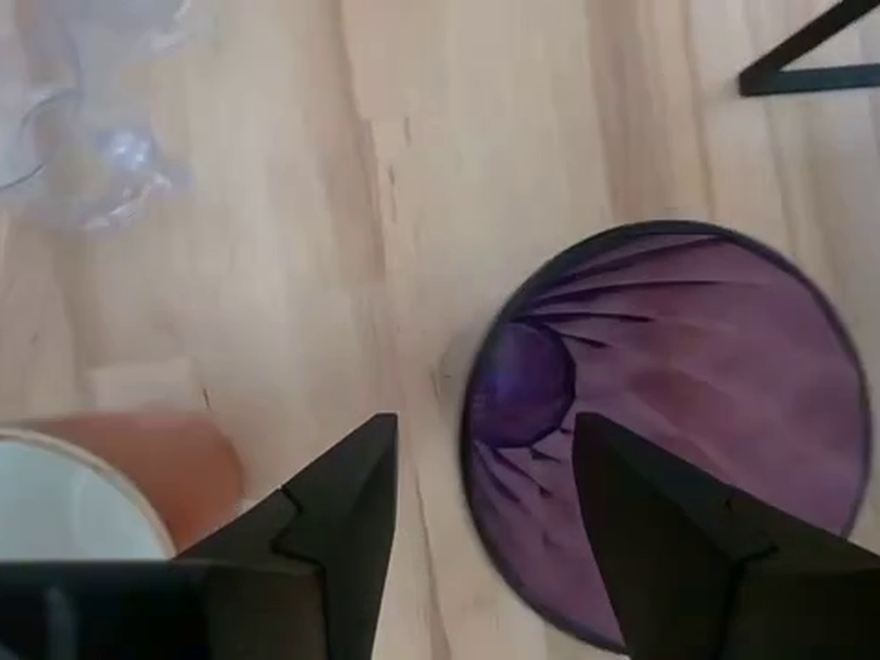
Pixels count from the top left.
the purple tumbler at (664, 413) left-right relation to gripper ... Right.
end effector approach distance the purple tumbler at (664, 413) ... 151mm.
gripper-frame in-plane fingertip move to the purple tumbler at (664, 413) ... 93mm right and 76mm down.
